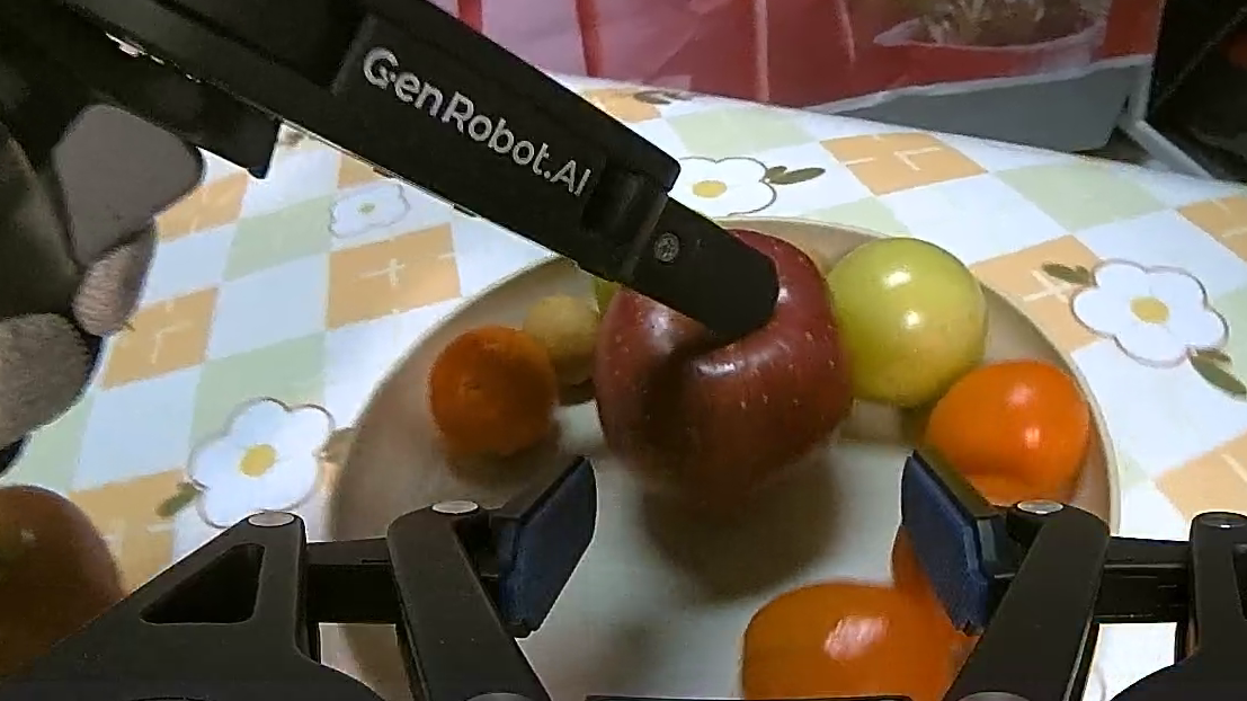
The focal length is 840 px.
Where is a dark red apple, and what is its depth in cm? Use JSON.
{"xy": [709, 416], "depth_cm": 16.6}
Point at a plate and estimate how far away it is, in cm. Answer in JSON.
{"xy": [665, 588], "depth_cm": 19.3}
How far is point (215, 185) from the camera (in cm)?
38.8
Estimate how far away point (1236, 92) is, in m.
1.070
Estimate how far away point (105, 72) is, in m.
0.089
